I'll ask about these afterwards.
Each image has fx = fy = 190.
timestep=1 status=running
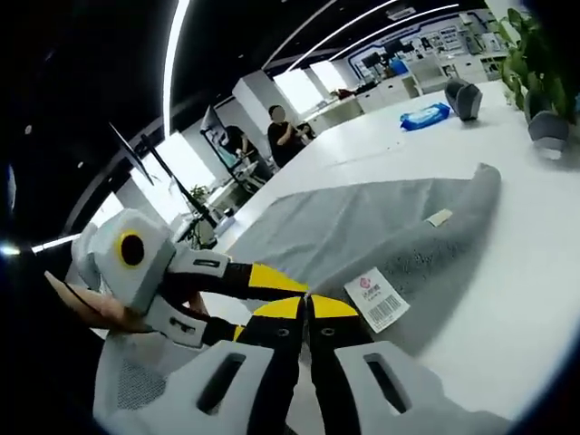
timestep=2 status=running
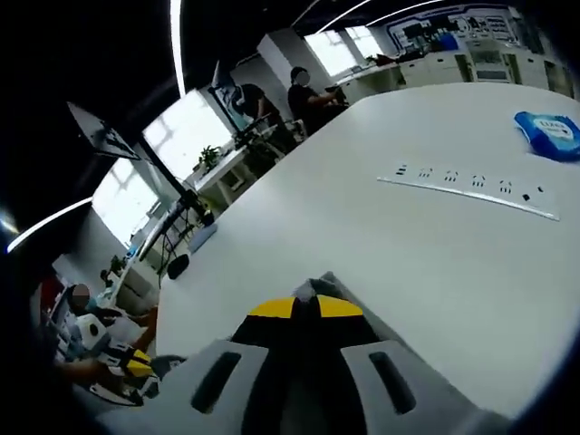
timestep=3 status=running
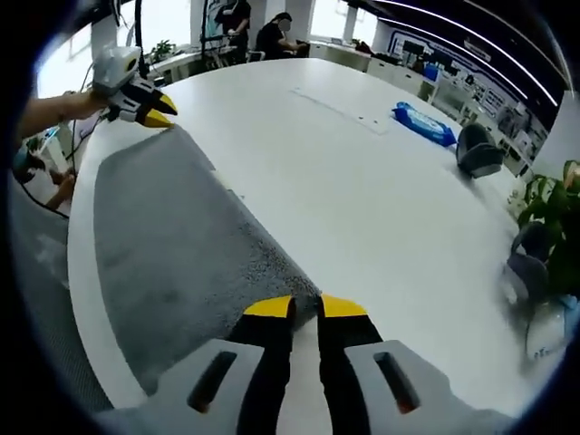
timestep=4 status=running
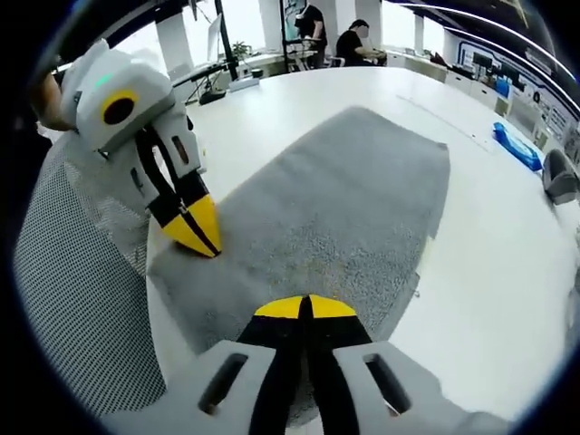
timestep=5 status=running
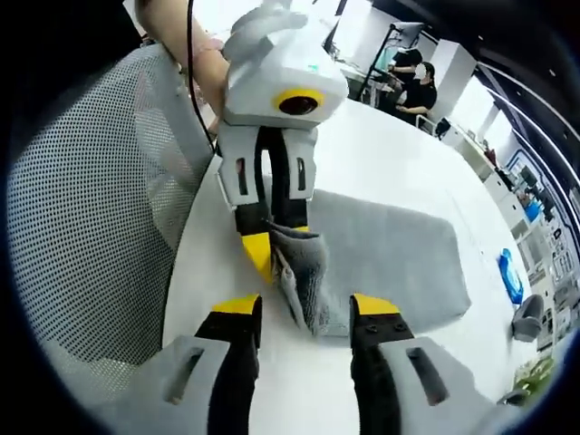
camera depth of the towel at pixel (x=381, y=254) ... 22.5 cm
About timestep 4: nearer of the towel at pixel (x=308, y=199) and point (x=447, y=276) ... point (x=447, y=276)
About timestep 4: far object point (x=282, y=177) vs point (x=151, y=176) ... point (x=282, y=177)
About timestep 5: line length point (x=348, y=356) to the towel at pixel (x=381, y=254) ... 13.2 cm
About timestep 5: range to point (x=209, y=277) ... 16.2 cm
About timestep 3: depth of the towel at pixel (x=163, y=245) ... 14.9 cm
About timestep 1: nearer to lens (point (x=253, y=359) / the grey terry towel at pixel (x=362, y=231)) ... point (x=253, y=359)
